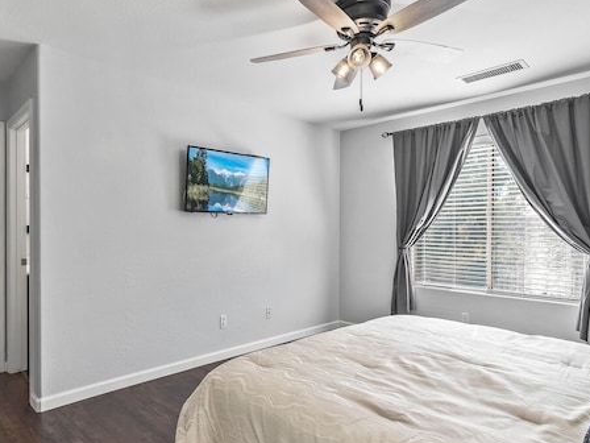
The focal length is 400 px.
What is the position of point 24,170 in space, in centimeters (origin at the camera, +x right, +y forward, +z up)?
(-239, 335, 45)

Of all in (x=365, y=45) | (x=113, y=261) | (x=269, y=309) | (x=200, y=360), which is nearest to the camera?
(x=365, y=45)

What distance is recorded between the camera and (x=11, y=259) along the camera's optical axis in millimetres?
3270

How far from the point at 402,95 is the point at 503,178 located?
1254 mm

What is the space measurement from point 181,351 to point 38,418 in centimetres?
124

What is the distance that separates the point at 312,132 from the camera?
5.00 metres

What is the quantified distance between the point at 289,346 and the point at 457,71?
8.72 ft

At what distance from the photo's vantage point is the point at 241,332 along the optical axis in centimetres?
411

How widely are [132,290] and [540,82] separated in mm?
3923

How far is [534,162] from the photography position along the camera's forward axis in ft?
12.5

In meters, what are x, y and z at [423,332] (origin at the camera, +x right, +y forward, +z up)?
(0.82, 2.72, -0.73)

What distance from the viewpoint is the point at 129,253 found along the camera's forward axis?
3213 millimetres

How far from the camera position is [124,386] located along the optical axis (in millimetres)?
3103

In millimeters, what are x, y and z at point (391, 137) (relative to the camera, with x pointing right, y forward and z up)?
(1092, 4849, 958)

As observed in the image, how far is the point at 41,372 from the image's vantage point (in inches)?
105

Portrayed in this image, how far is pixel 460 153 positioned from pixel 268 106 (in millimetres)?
2009

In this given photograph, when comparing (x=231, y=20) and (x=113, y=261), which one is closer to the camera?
(x=231, y=20)

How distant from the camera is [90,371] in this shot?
2.93 meters

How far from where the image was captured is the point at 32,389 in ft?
8.94

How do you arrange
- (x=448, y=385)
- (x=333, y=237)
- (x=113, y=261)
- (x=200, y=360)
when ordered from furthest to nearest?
(x=333, y=237) > (x=200, y=360) > (x=113, y=261) > (x=448, y=385)

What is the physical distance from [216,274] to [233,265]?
0.77ft

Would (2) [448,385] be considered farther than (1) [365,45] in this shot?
No

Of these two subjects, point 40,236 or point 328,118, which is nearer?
point 40,236
